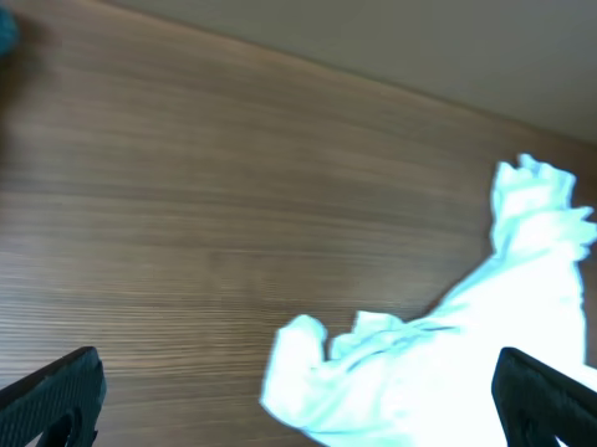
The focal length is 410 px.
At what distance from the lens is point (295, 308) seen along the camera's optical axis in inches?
13.94

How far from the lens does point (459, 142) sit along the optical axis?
0.566 meters

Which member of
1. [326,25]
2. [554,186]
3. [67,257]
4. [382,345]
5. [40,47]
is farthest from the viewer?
[554,186]

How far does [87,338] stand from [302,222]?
209 millimetres

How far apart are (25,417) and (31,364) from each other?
240 mm

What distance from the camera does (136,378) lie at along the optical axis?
0.928 ft

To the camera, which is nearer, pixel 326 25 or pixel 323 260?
pixel 323 260

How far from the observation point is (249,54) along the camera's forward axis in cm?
48.2

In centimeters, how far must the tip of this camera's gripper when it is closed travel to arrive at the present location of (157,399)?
22.9

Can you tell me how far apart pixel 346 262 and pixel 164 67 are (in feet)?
0.906

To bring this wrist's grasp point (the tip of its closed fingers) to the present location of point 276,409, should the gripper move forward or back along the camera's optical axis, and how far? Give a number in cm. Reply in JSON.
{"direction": "forward", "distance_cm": 21.2}

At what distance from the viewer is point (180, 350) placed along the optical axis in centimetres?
30.3

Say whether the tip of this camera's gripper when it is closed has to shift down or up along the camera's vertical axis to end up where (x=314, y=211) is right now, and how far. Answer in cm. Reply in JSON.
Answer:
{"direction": "up", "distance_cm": 4.6}

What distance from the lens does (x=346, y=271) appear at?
393mm

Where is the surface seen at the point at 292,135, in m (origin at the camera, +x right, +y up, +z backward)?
(-0.006, 0.097, -0.448)

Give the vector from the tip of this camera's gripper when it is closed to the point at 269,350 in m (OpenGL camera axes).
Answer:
(-0.023, -0.070, -0.233)

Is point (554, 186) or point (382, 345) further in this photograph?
point (554, 186)

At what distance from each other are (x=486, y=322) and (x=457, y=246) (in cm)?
9.3

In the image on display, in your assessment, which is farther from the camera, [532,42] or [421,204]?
[532,42]

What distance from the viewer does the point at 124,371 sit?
282mm

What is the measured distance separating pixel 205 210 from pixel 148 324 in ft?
0.365

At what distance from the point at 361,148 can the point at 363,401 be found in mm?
283

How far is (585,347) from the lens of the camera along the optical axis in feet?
1.559

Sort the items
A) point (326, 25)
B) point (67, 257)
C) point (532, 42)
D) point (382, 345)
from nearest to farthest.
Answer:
point (67, 257)
point (382, 345)
point (326, 25)
point (532, 42)

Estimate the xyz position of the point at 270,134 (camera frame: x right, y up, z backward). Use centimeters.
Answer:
(-3.0, 9.6, -43.6)

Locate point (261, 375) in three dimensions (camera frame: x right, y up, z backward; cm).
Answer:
(-2.9, -12.0, -31.7)

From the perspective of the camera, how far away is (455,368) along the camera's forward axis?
0.362 m
